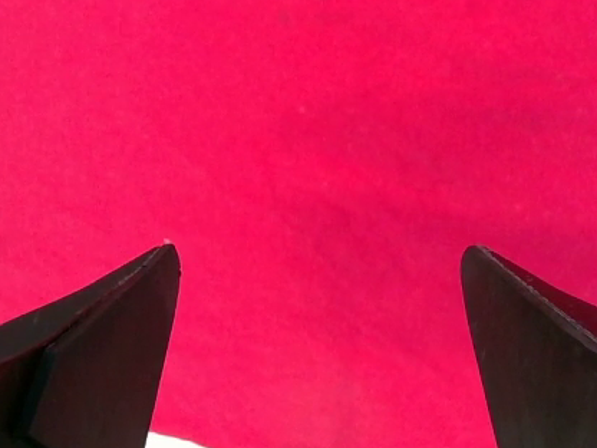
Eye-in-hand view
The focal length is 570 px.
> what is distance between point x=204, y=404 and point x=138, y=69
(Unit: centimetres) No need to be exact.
Roughly 19 centimetres.
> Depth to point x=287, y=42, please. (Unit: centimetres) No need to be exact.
That's 27 centimetres.
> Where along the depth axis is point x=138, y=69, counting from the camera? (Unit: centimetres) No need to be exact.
Roughly 29 centimetres.
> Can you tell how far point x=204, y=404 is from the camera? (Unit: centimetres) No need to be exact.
It's 33 centimetres away.
